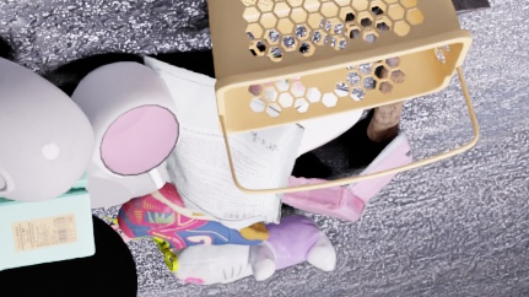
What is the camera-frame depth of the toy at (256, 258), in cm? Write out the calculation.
Edge pixels: (172, 270), (334, 249)
Actual size across the view ≈ 21.0 cm
Size in the image = √((334 - 172)² + (270 - 249)²) = 163 px
Focal length ≈ 1130 px
Distance from the camera = focal length × actual size / size in the image = 1130 × 21.0 / 163 = 145.6 cm
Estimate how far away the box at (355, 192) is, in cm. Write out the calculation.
Edge pixels: (282, 202), (410, 152)
Actual size across the view ≈ 15.7 cm
Size in the image = √((410 - 282)² + (202 - 152)²) = 137 px
Distance from the camera = focal length × actual size / size in the image = 1130 × 15.7 / 137 = 129.5 cm
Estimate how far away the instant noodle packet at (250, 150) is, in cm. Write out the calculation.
Edge pixels: (144, 62), (303, 132)
Actual size across the view ≈ 16.2 cm
Size in the image = √((303 - 144)² + (132 - 62)²) = 174 px
Distance from the camera = focal length × actual size / size in the image = 1130 × 16.2 / 174 = 105.2 cm
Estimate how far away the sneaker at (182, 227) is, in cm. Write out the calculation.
Edge pixels: (115, 222), (268, 233)
Actual size across the view ≈ 17.6 cm
Size in the image = √((268 - 115)² + (233 - 222)²) = 153 px
Distance from the camera = focal length × actual size / size in the image = 1130 × 17.6 / 153 = 130.0 cm
